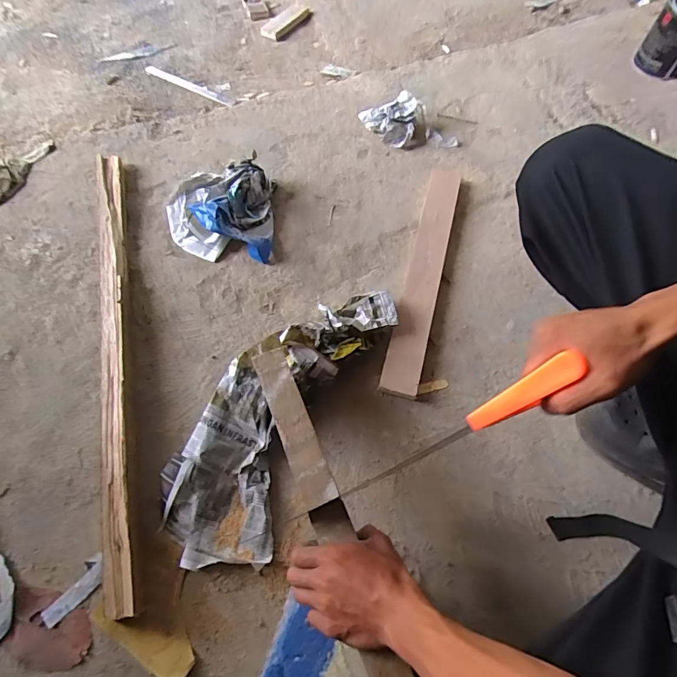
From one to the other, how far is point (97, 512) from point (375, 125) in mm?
827

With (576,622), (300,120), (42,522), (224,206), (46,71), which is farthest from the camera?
(46,71)

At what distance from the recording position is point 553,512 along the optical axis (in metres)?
0.550

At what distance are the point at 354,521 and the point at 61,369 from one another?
0.503 meters

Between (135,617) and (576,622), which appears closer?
(576,622)

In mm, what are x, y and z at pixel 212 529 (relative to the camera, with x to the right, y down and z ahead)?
(-164, 249, 547)

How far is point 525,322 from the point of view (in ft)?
2.284

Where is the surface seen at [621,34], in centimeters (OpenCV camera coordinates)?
(70.4, -75.7, 104.5)

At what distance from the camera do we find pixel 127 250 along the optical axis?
739mm

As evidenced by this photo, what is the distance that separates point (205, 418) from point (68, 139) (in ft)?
2.342

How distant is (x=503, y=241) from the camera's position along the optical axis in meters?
0.763

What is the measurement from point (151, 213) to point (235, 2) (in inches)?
30.84

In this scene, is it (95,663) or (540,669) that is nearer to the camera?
(540,669)

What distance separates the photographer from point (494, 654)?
272 mm

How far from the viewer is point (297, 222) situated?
30.95 inches

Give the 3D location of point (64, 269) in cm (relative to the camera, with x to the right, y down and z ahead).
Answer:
(-47.9, -12.1, 73.3)

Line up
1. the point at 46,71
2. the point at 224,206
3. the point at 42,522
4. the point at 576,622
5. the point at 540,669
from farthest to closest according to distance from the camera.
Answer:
the point at 46,71 > the point at 224,206 > the point at 42,522 > the point at 576,622 > the point at 540,669

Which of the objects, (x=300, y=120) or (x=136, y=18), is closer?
(x=300, y=120)

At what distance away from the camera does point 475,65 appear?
99.9cm

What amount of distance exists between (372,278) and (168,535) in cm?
49.0

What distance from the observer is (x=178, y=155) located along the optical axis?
0.851m

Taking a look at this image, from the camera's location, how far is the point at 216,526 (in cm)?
55.0

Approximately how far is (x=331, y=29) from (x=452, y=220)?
71.1cm
